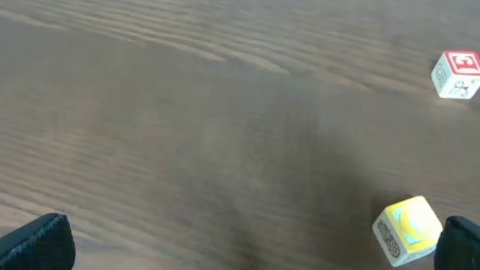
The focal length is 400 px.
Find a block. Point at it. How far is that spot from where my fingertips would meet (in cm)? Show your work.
Where the fingertips would meet: pixel (247, 236), depth ≈ 9.5 cm
Block: pixel (408, 225), depth ≈ 24.4 cm
Ahead = object depth - fingertip depth = 24.4 - 9.5 = 14.9 cm
Right of the fingertips ≈ 9.8 cm
Down from the fingertips ≈ 4.6 cm
Straight-line distance = sqrt(ahead^2 + right^2 + down^2) = sqrt(14.9^2 + 9.8^2 + 4.6^2) = 18.4 cm
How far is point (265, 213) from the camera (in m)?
0.278
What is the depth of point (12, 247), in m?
0.074
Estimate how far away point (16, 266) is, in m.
0.074
